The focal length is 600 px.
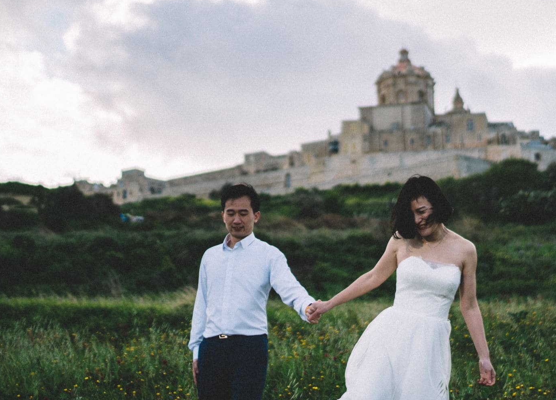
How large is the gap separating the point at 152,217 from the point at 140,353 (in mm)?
27437

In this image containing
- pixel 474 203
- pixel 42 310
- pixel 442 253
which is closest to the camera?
pixel 442 253

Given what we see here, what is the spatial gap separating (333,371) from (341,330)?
2.44 meters

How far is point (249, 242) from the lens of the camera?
3.81 meters

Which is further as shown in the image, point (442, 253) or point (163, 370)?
point (163, 370)

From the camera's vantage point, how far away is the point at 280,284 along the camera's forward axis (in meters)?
3.67

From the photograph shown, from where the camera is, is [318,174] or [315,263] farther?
[318,174]

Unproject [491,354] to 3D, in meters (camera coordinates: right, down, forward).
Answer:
(2.30, 1.66, 6.50)

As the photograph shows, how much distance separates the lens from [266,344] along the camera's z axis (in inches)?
148

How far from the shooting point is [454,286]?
143 inches

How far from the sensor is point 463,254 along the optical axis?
12.1ft

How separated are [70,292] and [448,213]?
13.7 metres

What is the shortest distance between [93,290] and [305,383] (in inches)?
464

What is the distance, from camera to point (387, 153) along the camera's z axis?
5509 centimetres

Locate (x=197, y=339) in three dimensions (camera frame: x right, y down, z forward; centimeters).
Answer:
(-51, 89, 387)

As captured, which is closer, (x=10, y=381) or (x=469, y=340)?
(x=10, y=381)

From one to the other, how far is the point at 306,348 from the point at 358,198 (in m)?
38.8

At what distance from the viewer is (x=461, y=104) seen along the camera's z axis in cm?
6459

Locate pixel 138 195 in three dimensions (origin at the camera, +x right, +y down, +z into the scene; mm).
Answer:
(-15247, -522, 66311)

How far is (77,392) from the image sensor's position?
16.6 feet

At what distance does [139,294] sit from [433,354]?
516 inches

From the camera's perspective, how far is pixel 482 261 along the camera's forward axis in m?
18.8

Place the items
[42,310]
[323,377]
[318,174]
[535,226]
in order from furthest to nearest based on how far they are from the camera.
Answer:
[318,174], [535,226], [42,310], [323,377]
